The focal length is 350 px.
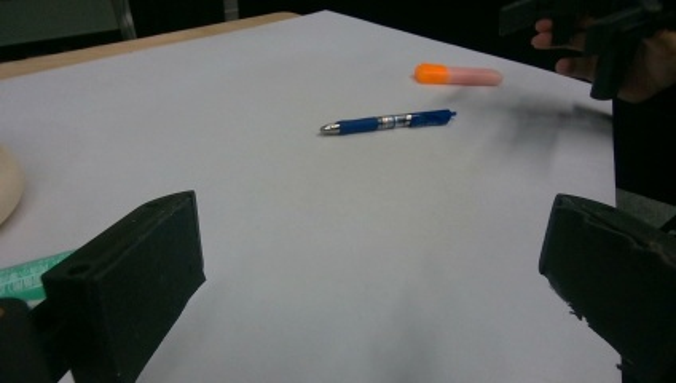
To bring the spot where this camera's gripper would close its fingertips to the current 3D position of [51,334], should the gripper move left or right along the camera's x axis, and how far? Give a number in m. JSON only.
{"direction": "left", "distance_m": 0.054}

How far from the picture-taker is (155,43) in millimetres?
486

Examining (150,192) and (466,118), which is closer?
(150,192)

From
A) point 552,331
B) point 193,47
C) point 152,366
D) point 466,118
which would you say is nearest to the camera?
point 152,366

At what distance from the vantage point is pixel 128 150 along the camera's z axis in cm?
25.5

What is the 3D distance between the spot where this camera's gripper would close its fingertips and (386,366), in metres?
0.082

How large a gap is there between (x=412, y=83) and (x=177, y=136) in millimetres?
279

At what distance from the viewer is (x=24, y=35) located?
1339 millimetres

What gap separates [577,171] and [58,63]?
56.5 centimetres

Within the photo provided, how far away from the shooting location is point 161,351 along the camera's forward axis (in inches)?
5.80

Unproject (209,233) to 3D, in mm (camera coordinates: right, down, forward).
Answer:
(-75, 24, 202)

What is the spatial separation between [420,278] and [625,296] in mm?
133

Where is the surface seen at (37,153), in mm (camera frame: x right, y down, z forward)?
(-210, -27, 240)

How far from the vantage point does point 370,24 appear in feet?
2.059

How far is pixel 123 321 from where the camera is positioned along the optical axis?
0.198ft

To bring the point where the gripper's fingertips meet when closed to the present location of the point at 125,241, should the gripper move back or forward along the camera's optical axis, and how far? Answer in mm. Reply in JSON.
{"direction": "back", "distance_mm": 50}

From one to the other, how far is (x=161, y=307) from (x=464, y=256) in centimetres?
18.2

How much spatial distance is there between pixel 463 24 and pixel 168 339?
1219 millimetres

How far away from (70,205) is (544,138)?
0.400 metres

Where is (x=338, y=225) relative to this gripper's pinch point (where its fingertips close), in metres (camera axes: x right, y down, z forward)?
(-0.009, 0.014, 0.106)

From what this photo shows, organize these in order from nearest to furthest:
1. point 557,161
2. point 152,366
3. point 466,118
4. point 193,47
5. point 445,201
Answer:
1. point 152,366
2. point 445,201
3. point 557,161
4. point 466,118
5. point 193,47

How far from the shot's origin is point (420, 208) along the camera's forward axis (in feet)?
0.794

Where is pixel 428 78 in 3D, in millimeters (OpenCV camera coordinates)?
(111, -139, 424)

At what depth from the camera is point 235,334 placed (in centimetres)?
15.7

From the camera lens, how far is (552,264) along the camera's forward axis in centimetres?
8.3

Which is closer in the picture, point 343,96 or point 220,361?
point 220,361

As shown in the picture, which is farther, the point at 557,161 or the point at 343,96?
the point at 343,96
